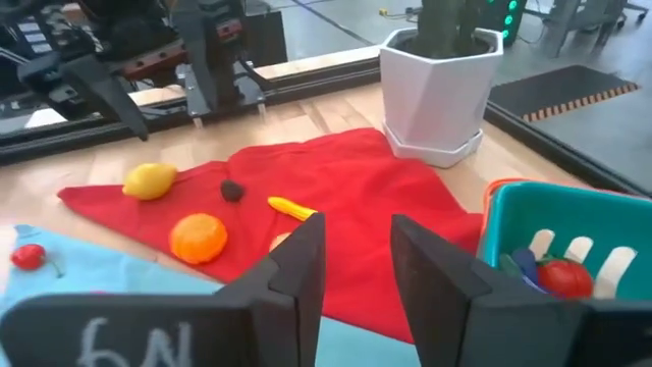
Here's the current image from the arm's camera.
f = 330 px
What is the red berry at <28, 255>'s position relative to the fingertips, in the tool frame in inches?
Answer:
12.0 in left, then 5.0 in down, then 7.2 in forward.
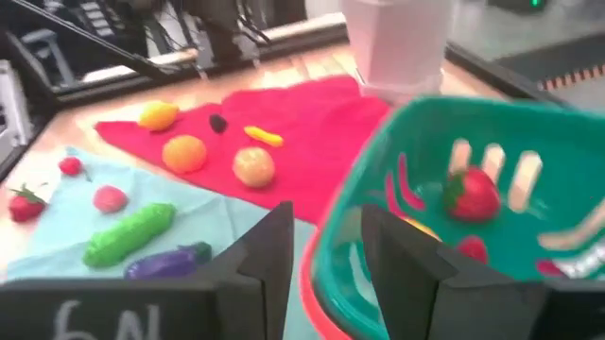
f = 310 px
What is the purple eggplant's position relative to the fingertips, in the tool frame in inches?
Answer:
4.7 in left, then 4.4 in down, then 4.7 in forward.
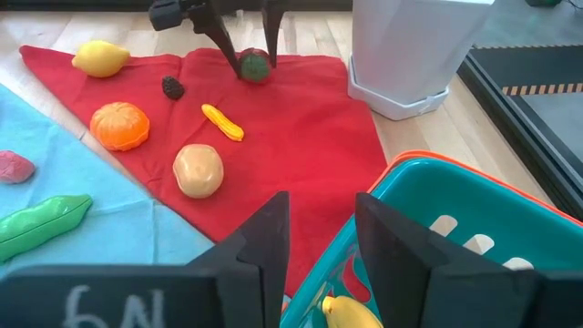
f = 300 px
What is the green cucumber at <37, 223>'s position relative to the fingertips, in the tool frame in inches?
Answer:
8.2 in left, then 2.7 in down, then 4.0 in forward.
